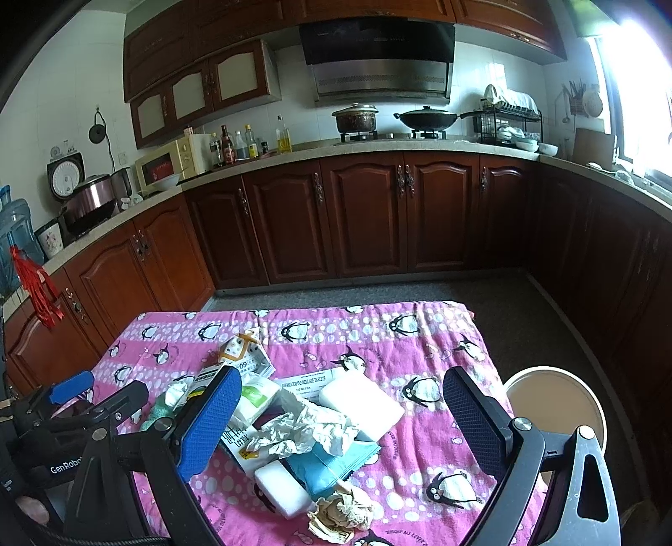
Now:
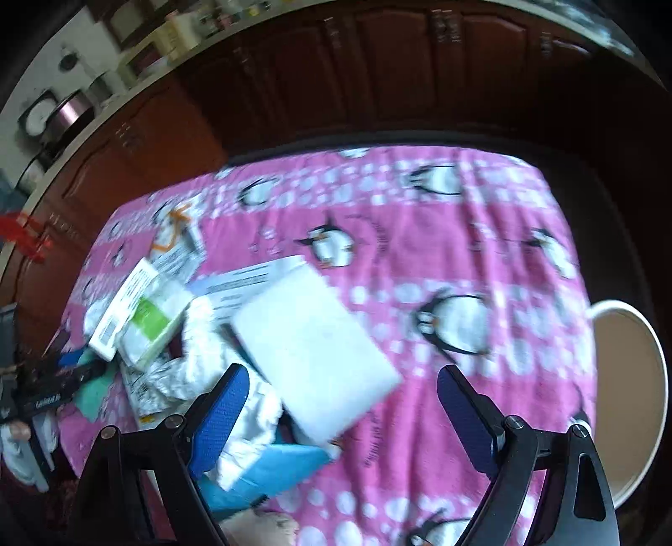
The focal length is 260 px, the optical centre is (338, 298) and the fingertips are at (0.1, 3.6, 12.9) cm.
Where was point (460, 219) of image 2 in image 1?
[419, 344]
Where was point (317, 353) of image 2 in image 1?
[367, 402]
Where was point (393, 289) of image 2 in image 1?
[390, 381]
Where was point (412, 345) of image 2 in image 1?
[404, 403]
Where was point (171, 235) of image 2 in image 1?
[240, 350]
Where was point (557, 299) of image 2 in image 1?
[476, 371]
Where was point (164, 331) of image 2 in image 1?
[264, 403]
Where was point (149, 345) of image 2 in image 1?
[256, 410]
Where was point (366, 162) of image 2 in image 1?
[364, 316]
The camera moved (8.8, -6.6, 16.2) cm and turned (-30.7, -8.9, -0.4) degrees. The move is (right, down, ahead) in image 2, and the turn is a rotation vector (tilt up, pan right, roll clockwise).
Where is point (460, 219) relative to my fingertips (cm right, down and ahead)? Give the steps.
In image 1: (419, 344)
Lens distortion: too large to triangulate
Estimated depth ≈ 18.5 cm
Right of the camera ≈ 9.8 cm
Down from the camera ≈ -6.4 cm
From the fingertips = (right, down, depth) - fingertips = (9.8, -6.4, 18.5) - (0.1, 3.6, 12.9) = (9.7, -10.0, 5.6) cm
Between the fingers? no
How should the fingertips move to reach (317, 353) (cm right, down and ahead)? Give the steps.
In image 1: (367, 402)
Lens distortion: too large to triangulate
Estimated depth ≈ 12.9 cm
Right of the camera = (x - centre x) * depth / focal length = (317 - 338) * 12.9 / 260 = -1.0 cm
Down from the camera = (y - centre y) * depth / focal length = (353 - 298) * 12.9 / 260 = 2.7 cm
From the fingertips = (right, down, depth) - fingertips = (-1.0, 2.7, 12.9) - (0.1, 3.6, 12.9) = (-1.1, -0.9, 0.0) cm
Between the fingers? yes
